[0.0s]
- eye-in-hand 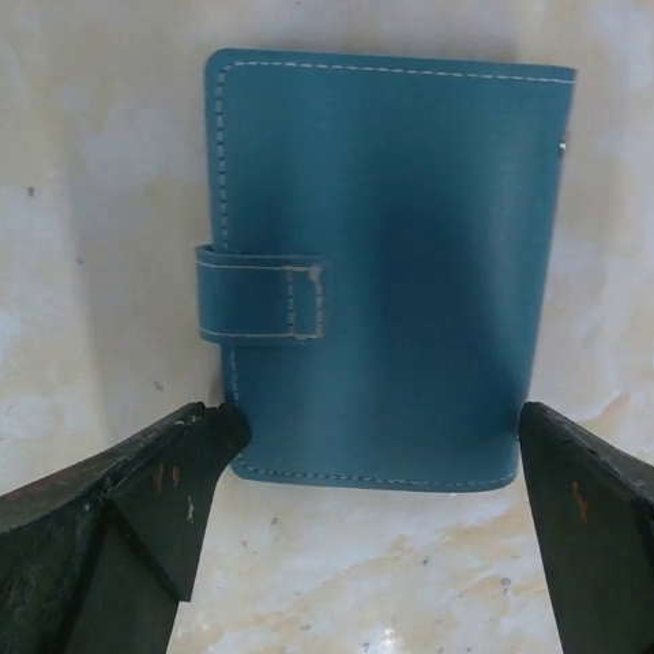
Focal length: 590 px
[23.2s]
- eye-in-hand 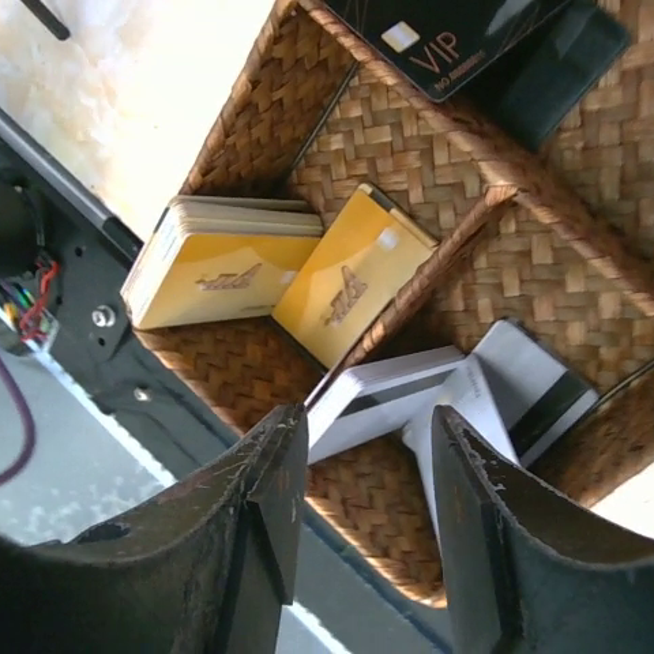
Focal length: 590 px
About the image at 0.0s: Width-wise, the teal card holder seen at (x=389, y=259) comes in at 8.1 centimeters.
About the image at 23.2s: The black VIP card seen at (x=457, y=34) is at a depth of 19.8 centimeters.
